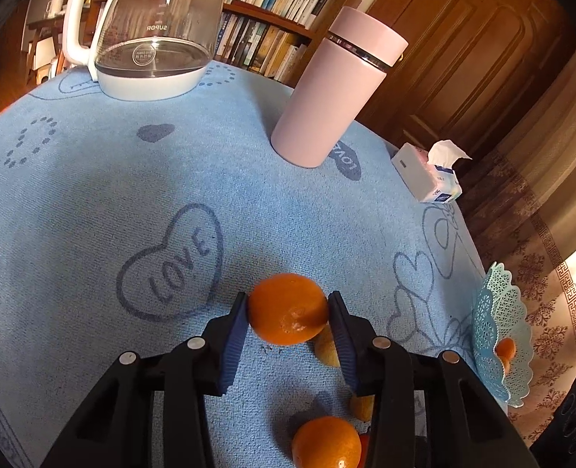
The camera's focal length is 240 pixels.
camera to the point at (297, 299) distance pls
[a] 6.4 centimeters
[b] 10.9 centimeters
[b]

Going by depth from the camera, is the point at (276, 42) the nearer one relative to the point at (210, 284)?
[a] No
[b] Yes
[a]

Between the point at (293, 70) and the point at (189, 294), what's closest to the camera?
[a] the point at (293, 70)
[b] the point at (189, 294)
[b]

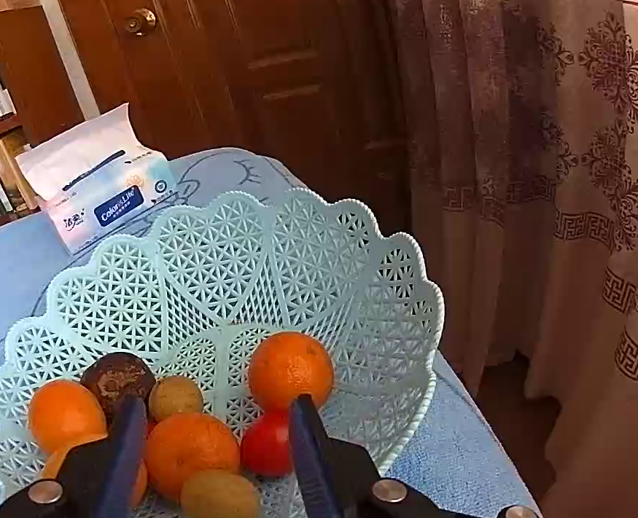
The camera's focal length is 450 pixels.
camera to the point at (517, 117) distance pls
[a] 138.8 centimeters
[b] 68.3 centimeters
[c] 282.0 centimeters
[b]

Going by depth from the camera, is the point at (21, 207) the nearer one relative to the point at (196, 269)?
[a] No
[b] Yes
[a]

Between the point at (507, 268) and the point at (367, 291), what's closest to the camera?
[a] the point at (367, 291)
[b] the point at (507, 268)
[a]

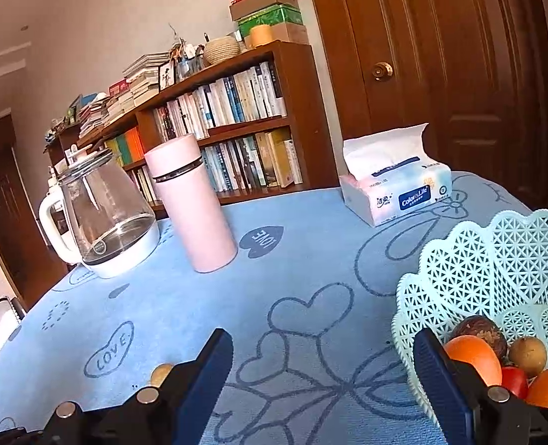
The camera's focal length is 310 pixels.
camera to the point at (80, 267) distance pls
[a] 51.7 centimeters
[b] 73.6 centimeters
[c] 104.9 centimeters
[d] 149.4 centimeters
[a]

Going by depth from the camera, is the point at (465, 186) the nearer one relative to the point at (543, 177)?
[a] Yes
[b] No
[a]

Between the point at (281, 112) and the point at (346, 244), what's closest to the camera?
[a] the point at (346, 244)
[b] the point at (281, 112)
[a]

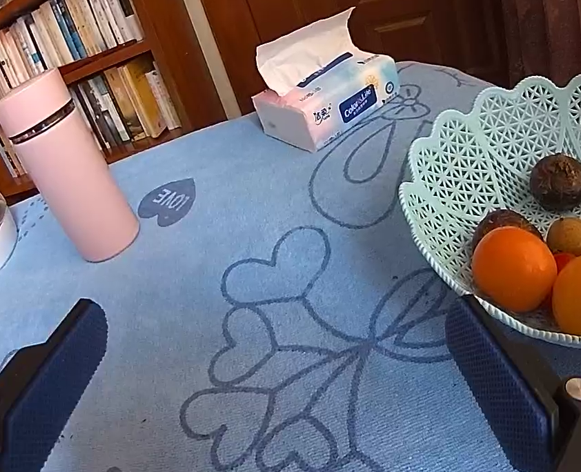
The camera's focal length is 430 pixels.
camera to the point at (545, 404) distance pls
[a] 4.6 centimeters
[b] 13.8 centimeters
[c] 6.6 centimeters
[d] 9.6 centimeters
[c]

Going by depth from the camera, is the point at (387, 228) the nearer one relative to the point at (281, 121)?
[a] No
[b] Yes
[b]

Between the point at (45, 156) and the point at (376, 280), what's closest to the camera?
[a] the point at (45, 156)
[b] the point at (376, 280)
[b]

